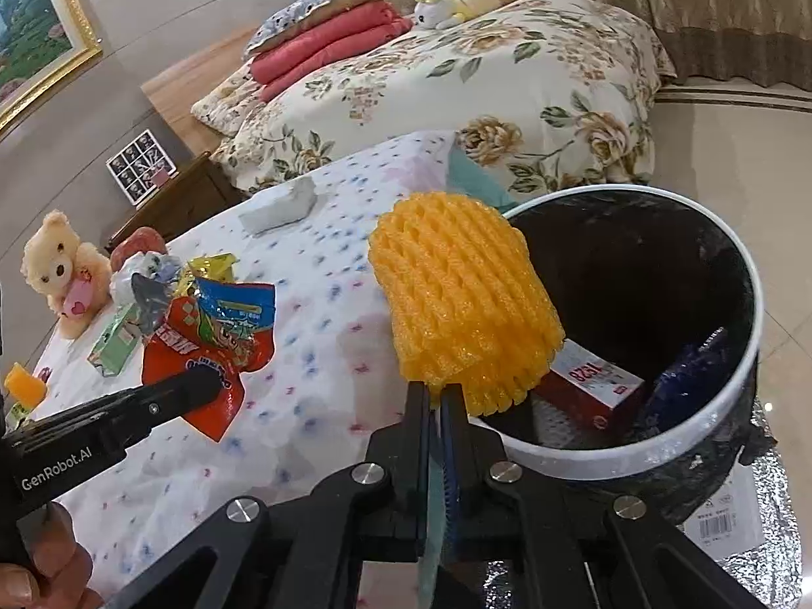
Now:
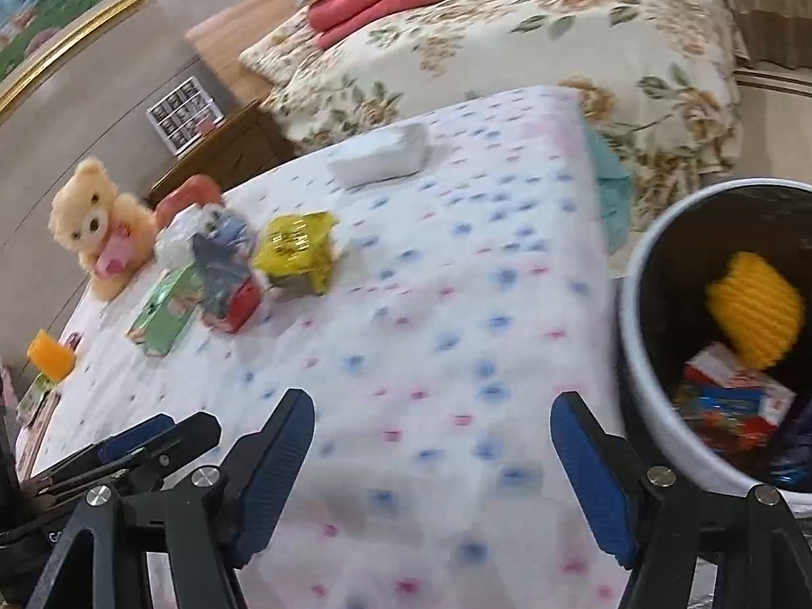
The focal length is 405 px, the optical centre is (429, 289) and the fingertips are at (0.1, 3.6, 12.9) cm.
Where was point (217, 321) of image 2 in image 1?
[152, 344]
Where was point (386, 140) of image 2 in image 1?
[280, 192]
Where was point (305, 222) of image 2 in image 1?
[210, 262]
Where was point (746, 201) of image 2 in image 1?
[568, 209]
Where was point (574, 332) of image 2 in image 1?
[369, 326]
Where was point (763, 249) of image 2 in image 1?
[601, 249]
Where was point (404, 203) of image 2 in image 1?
[288, 243]
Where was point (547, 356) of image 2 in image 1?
[347, 343]
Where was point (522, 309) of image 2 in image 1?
[339, 312]
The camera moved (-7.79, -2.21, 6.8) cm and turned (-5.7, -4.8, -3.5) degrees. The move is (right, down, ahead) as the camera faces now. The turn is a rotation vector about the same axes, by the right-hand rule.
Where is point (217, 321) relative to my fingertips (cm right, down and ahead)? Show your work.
Match in image 1: (152, 344)
Lens distortion: too large to triangulate
Estimated depth ~ 27.4 cm
Right of the camera ~ -15.9 cm
Down from the camera ~ 2.4 cm
Offset = (right, down, depth) - fingertips = (-15.9, 2.4, 27.4) - (0.1, 3.6, 12.9) = (-16.0, -1.2, 14.5) cm
If I closed now, would that point be between the fingertips? no
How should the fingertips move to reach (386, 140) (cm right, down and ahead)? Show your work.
Match in image 1: (280, 192)
Lens distortion: too large to triangulate
Estimated depth ~ 32.4 cm
Right of the camera ~ -3.6 cm
Down from the camera ~ -12.6 cm
Offset = (right, down, depth) - fingertips = (-3.6, -12.6, 32.4) - (0.1, 3.6, 12.9) = (-3.7, -16.2, 19.5) cm
If I closed now, would that point be between the fingertips? no
